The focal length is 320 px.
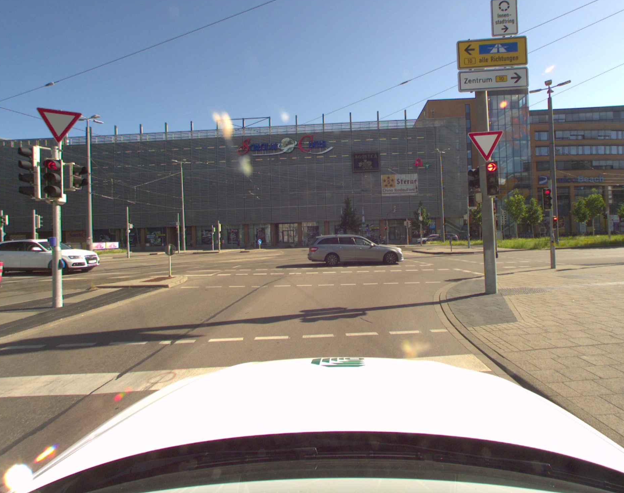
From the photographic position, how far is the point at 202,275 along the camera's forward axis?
13026mm

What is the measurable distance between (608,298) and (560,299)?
915mm

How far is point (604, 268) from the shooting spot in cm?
1113

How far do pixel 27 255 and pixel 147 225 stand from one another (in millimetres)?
55107

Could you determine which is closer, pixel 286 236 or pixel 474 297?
pixel 474 297

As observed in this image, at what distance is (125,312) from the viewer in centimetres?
690

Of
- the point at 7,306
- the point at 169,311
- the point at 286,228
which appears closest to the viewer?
the point at 169,311

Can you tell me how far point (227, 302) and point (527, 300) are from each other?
6607 millimetres

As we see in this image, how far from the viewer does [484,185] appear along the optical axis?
64.4 metres

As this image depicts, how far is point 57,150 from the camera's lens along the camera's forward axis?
7.59 meters

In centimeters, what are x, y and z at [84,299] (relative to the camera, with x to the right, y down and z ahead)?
(-554, 127, 842)

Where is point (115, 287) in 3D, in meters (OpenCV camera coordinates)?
(-5.78, 1.19, 10.10)

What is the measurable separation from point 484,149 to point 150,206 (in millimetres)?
70257

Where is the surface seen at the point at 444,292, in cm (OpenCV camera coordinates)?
(347, 118, 827)

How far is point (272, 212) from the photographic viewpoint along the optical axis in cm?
6391

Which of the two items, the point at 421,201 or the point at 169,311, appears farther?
the point at 421,201

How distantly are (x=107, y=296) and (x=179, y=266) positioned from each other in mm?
9380

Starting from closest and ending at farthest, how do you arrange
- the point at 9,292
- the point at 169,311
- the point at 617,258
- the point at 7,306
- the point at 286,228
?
the point at 169,311, the point at 7,306, the point at 9,292, the point at 617,258, the point at 286,228

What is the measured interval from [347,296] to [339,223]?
46407 mm

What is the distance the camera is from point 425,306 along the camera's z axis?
6910 mm

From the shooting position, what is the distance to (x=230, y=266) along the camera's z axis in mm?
16575

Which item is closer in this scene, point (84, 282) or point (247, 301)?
point (247, 301)

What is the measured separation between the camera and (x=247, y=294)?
8.94 metres
